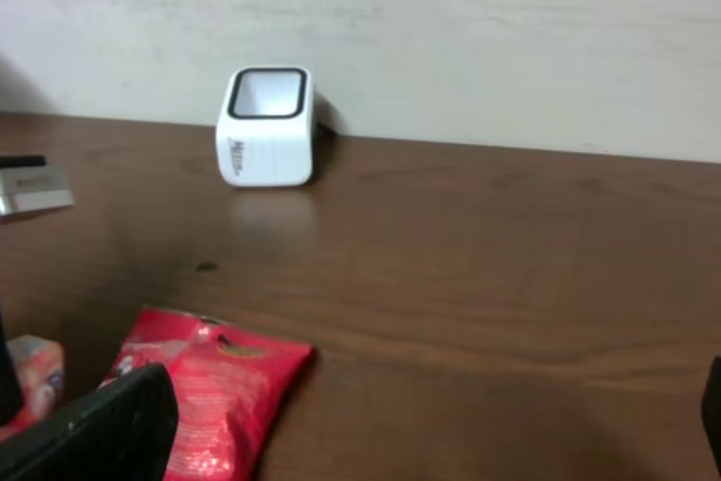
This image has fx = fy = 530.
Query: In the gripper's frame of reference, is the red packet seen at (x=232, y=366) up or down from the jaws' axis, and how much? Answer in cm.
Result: down by 11.2
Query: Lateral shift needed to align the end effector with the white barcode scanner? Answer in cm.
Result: left by 15.4
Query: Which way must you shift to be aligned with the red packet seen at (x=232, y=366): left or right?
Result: left
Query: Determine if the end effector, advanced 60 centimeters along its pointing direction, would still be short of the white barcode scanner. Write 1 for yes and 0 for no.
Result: 0
